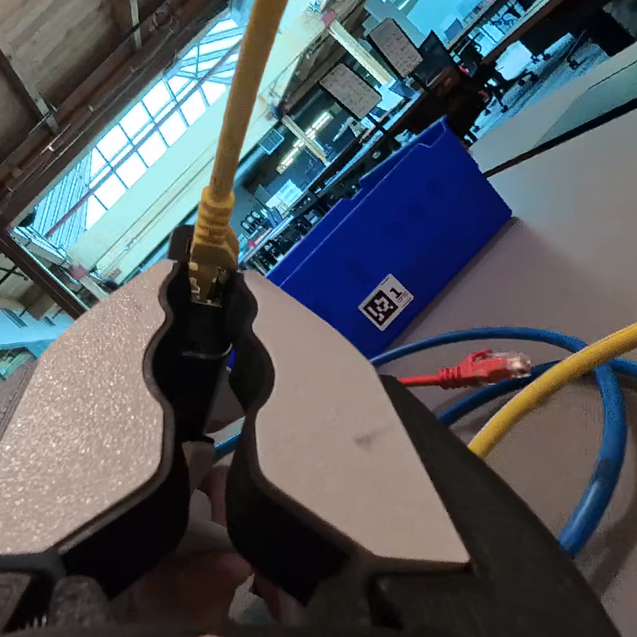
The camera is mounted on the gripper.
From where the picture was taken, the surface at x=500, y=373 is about 25 centimetres away.
